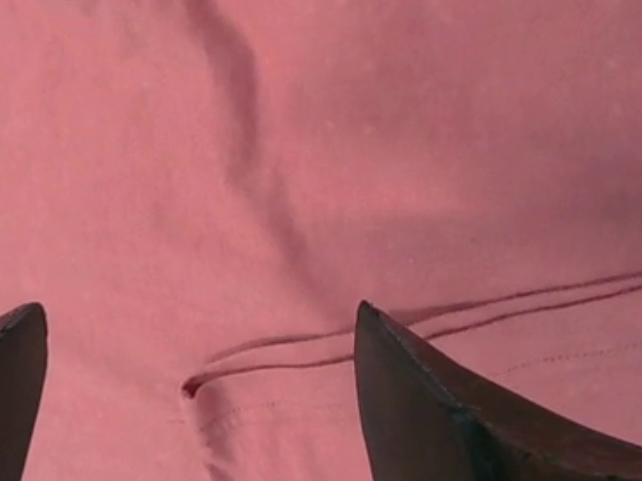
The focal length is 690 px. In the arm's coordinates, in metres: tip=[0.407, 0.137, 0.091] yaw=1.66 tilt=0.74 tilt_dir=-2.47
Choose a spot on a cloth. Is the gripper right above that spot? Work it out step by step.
Cloth: pixel (194, 88)
Spot straight below the gripper: (315, 238)
Error right in the picture ≈ -0.041 m
Error up in the picture ≈ 0.045 m
Picture right, in the arm's axes = (cos(yaw), sin(yaw)) = (cos(1.66), sin(1.66)) = (-0.089, 0.996)
Picture up, in the arm's axes = (-sin(yaw), cos(yaw)) = (-0.996, -0.089)
Move = error right × picture right + error up × picture up = -0.041 × (-0.089, 0.996) + 0.045 × (-0.996, -0.089) = (-0.041, -0.045) m
New position = tip + move = (0.407, 0.137) + (-0.041, -0.045) = (0.366, 0.092) m
Length of the move = √((-0.041)² + (-0.045)²) = 0.061 m
Lined up (within 0.02 m)? 0.061 ≥ 0.02, so no
